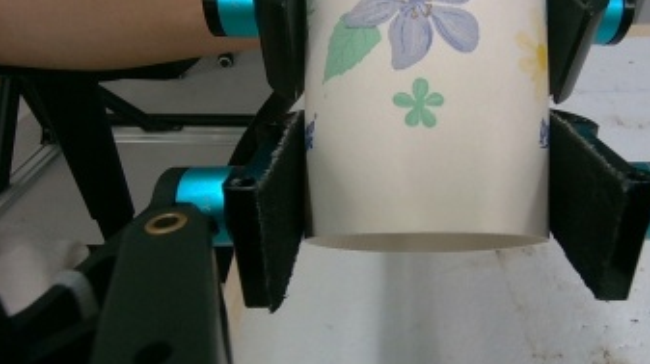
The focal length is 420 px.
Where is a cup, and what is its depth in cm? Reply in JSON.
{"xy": [427, 79], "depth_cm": 7.6}
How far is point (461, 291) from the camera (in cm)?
22.1
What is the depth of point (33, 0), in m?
0.313
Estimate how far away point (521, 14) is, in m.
0.080
